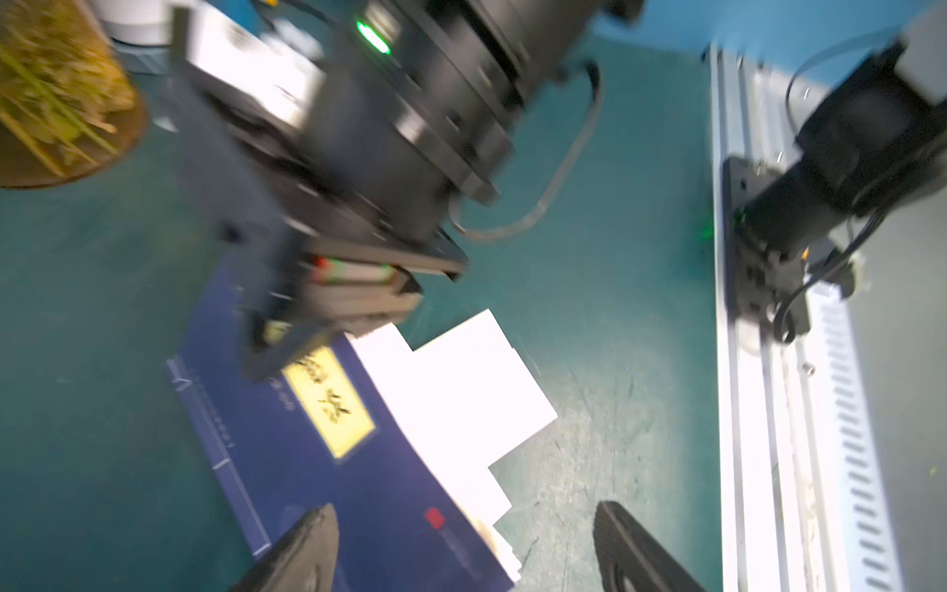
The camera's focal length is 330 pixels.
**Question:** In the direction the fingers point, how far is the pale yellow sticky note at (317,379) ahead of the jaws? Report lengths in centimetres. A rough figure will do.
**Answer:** 6 centimetres.

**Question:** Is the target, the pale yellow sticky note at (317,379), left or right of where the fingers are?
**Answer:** Pretty sure it's left.

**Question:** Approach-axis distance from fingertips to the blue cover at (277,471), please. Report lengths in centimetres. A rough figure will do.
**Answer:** Roughly 5 centimetres.

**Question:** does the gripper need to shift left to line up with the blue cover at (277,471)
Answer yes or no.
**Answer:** Yes

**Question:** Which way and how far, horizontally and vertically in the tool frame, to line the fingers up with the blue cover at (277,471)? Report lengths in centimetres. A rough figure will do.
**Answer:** Move the gripper 10 centimetres to the left and 6 centimetres down.

